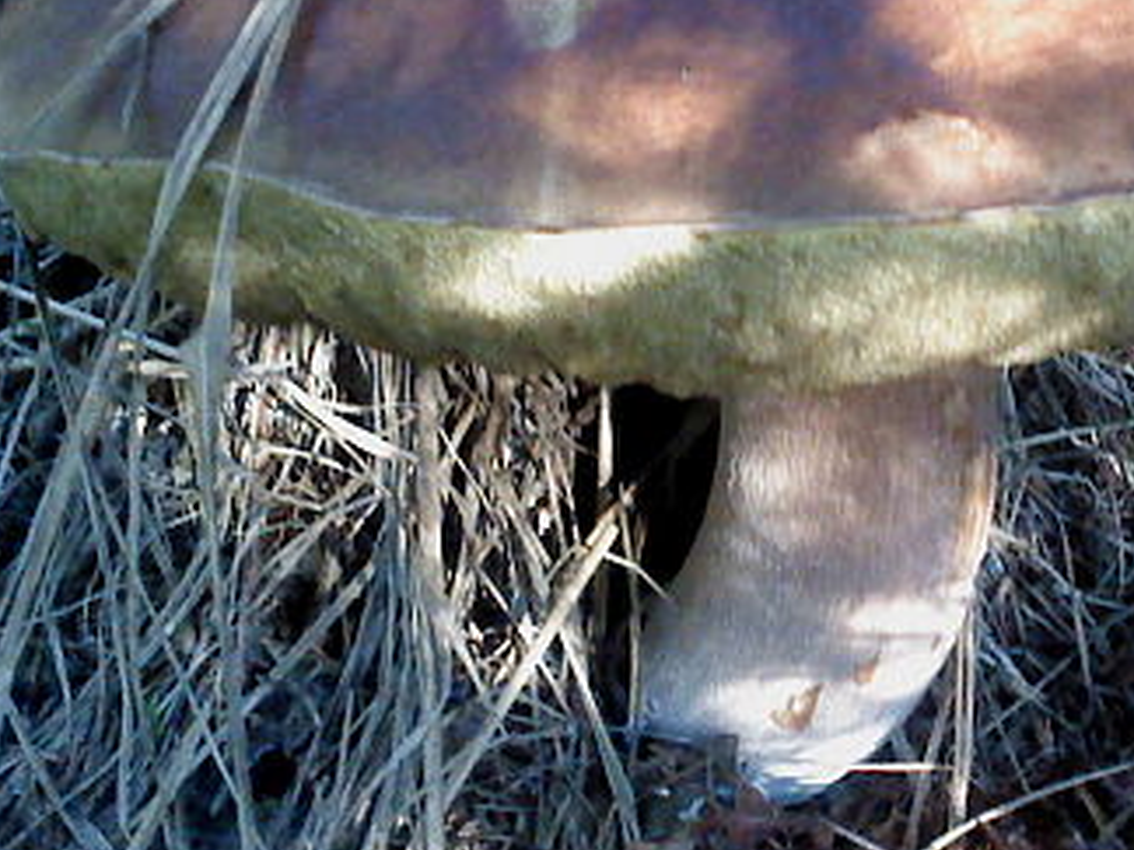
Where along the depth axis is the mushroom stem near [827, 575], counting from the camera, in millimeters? ~316 mm
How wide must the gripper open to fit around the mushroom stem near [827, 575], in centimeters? ~4.2 cm
